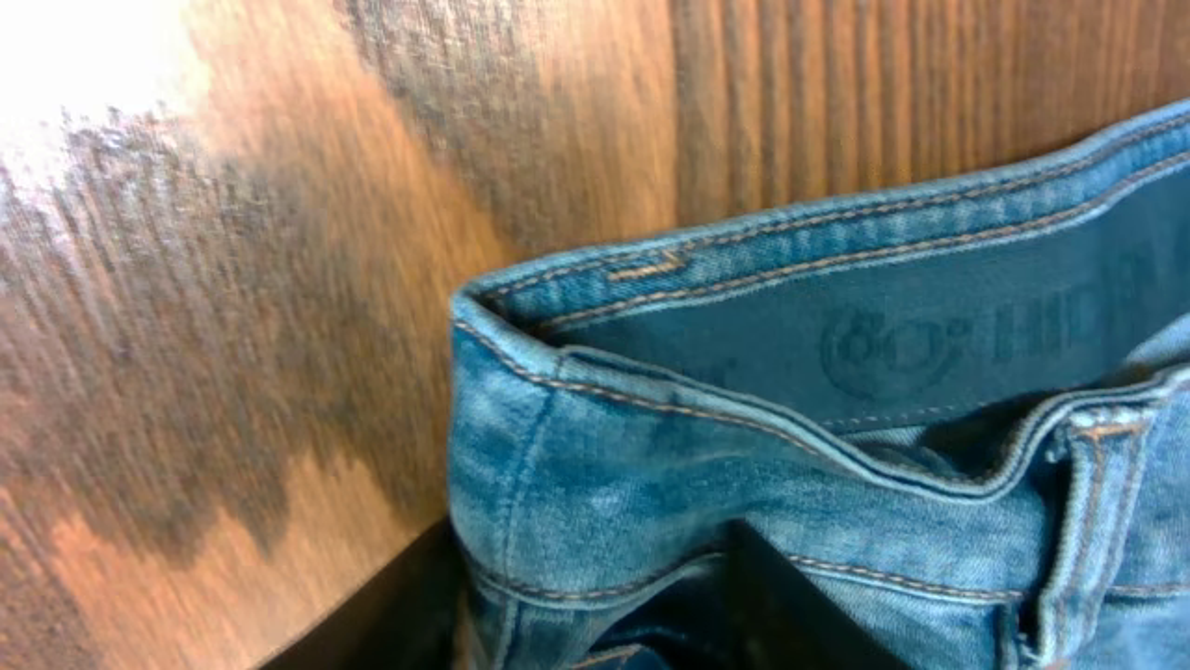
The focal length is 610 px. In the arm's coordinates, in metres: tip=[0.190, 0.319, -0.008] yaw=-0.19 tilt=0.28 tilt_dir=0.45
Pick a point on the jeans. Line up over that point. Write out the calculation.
Jeans: pixel (869, 373)
Going straight down, the gripper lands at: (589, 550)
Gap right in the picture: about 0.046 m
Gap up in the picture: about 0.027 m
Picture right, in the arm's axes = (cos(yaw), sin(yaw)) = (cos(-0.19), sin(-0.19)) = (0.982, -0.189)
Picture up, in the arm's axes = (-sin(yaw), cos(yaw)) = (0.189, 0.982)
Move = gap right * picture right + gap up * picture up = 0.046 * (0.982, -0.189) + 0.027 * (0.189, 0.982) = (0.050, 0.018) m
New position = tip + move = (0.190, 0.319) + (0.050, 0.018) = (0.240, 0.337) m
Distance to move = sqrt(0.050^2 + 0.018^2) = 0.053 m
Lined up before moving (within 0.02 m)? 0.053 >= 0.02, so no
